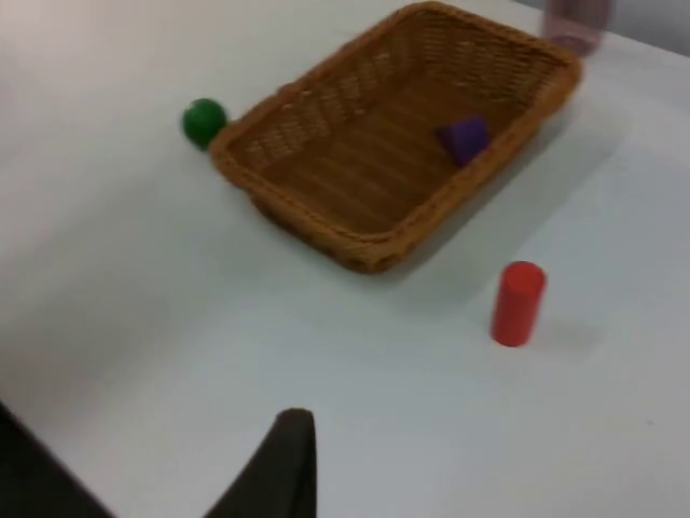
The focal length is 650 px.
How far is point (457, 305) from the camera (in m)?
0.48
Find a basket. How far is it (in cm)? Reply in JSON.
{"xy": [464, 189], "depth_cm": 48.3}
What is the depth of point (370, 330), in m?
0.47
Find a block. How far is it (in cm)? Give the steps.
Position in the image: (466, 136)
Edge pixels: (447, 150), (486, 126)
Span in pixels = √((486 − 447)² + (150 − 126)²) = 46 px
True span ≈ 3.7 cm
Depth = focal length × true span ÷ span in pixels = 650 × 3.7 ÷ 46 = 52.3 cm
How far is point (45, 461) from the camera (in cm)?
41.5
